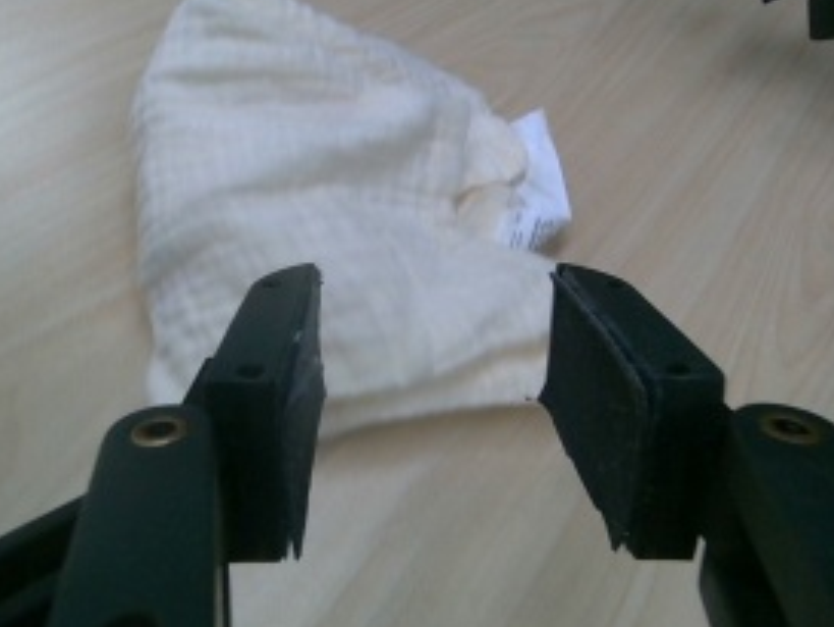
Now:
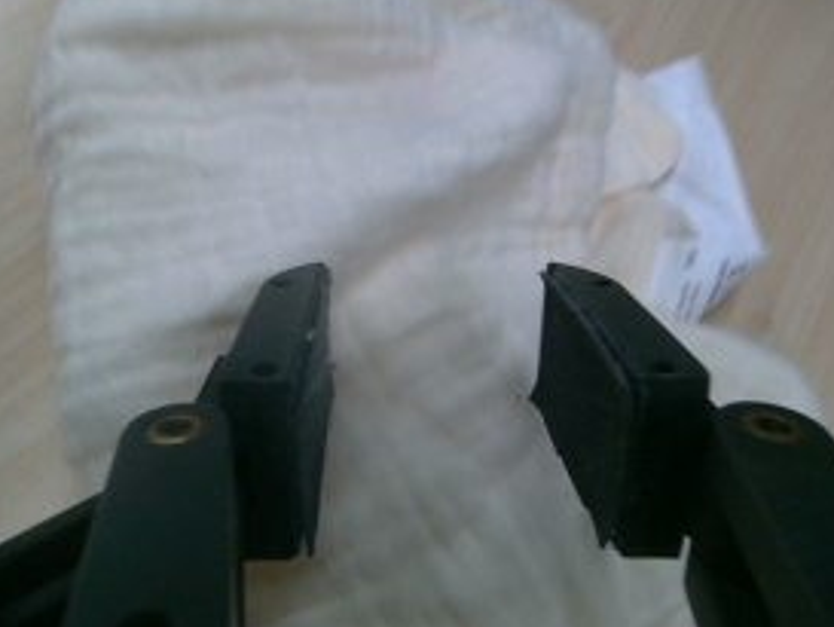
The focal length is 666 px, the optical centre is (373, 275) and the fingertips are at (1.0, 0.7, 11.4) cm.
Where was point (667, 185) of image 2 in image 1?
[520, 185]
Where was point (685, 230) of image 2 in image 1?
[521, 205]
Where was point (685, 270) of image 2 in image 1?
[514, 225]
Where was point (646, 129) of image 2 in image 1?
[505, 149]
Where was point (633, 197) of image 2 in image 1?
[492, 188]
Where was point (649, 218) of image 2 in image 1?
[499, 198]
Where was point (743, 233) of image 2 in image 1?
[566, 210]
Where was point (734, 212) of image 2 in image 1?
[559, 199]
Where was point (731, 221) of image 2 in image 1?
[556, 204]
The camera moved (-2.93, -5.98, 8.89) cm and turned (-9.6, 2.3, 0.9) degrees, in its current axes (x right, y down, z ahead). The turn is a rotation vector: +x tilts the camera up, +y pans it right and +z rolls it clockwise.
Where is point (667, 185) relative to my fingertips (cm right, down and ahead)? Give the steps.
Same point in image 1: (520, 185)
Lens distortion: small
With the camera's turn undone = (520, 185) rotated by (9.6, -2.3, -0.9) degrees = (495, 67)
Parallax in x = 495 - 667 = -172 px
Pixels from centre = 495 - 373 = 122 px
Depth = (focal length × move right - pixels from centre × move ahead) / parallax = (666 × (-2.93) - 122 × 8.89) / (-172) = (-1951.38 - 1084.58) / (-172) = -3035.96 / (-172) = 17.7 cm
Right of the camera = (x - centre x) × depth / focal length = (667 - 373) × 17.7 / 666 = 7.8 cm
Down from the camera = (y - centre y) × depth / focal length = (185 - 275) × 17.7 / 666 = -2.4 cm
From the fingertips = (right, down, depth) - fingertips = (7.8, -2.4, 17.7) - (1.0, 0.7, 11.4) = (6.8, -3.1, 6.3) cm
Between the fingers? no
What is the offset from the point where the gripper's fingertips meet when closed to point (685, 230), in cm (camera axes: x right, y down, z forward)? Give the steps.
Same point in image 1: (521, 205)
Lens distortion: small
With the camera's turn undone = (521, 205) rotated by (9.6, -2.3, -0.9) degrees = (495, 88)
Parallax in x = 495 - 685 = -190 px
Pixels from centre = 495 - 373 = 122 px
Depth = (focal length × move right - pixels from centre × move ahead) / parallax = (666 × (-2.93) - 122 × 8.89) / (-190) = (-1951.38 - 1084.58) / (-190) = -3035.96 / (-190) = 16.0 cm
Right of the camera = (x - centre x) × depth / focal length = (685 - 373) × 16.0 / 666 = 7.5 cm
Down from the camera = (y - centre y) × depth / focal length = (230 - 275) × 16.0 / 666 = -1.1 cm
From the fingertips = (right, down, depth) - fingertips = (7.5, -1.1, 16.0) - (1.0, 0.7, 11.4) = (6.5, -1.8, 4.6) cm
Between the fingers? no
